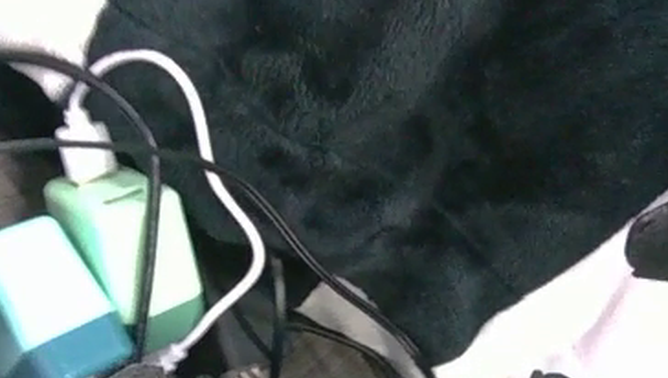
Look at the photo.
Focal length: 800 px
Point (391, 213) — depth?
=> 22.2cm
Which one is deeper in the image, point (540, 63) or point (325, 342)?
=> point (325, 342)
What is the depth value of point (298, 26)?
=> 19.0cm
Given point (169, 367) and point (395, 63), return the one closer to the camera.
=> point (395, 63)
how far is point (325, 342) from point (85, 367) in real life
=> 11.2cm
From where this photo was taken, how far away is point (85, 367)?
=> 20.0cm
